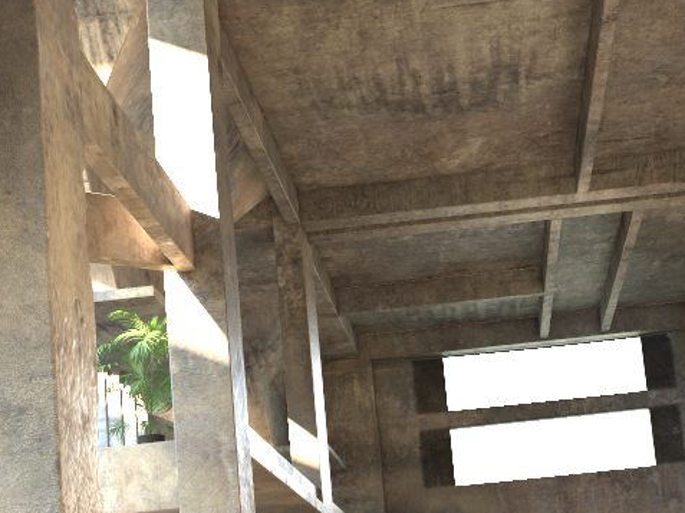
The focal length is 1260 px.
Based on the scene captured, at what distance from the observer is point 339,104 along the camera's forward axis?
1838 cm

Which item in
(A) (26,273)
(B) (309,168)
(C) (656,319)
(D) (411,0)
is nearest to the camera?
(A) (26,273)

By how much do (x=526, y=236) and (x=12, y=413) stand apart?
1904 centimetres

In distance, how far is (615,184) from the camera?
20655 millimetres

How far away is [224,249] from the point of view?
13.4m

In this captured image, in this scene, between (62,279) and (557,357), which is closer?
(62,279)

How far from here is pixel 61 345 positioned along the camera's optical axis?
19.5 feet

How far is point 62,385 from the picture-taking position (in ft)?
19.3

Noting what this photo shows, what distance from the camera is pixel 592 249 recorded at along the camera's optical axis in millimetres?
25140

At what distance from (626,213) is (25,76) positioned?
1761cm

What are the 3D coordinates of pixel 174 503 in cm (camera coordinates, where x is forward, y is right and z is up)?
(1292, -173, -252)

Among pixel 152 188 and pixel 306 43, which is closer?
pixel 152 188

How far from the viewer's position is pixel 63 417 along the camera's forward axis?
5840 mm

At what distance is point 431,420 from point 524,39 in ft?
46.2

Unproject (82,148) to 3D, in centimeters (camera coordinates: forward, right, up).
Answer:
(679, -132, 53)

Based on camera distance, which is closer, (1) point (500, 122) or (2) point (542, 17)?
(2) point (542, 17)

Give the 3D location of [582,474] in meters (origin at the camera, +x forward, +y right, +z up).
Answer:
(28.53, 5.52, -4.98)

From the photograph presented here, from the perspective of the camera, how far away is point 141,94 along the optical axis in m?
16.0

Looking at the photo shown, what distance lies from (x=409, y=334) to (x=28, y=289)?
24.1m

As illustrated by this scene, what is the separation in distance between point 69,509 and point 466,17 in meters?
11.7

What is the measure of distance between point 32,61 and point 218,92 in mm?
8057

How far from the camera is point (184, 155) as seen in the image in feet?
44.8

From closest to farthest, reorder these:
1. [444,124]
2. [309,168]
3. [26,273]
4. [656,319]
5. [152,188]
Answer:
[26,273] → [152,188] → [444,124] → [309,168] → [656,319]
